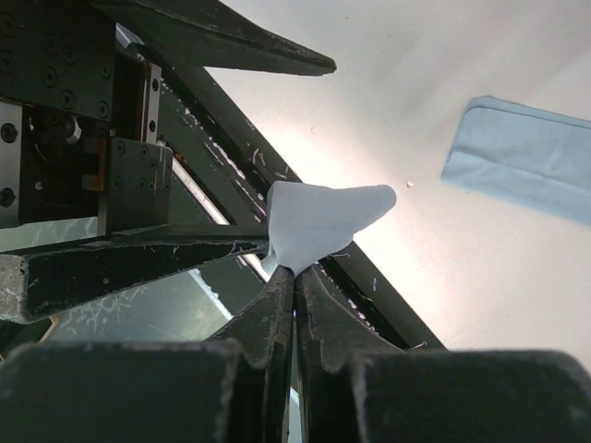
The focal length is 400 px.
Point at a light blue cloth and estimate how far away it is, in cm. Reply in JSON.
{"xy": [582, 170], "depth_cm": 27.8}
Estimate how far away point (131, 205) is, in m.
0.174
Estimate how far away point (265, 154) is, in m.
0.376
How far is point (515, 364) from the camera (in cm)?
3.3
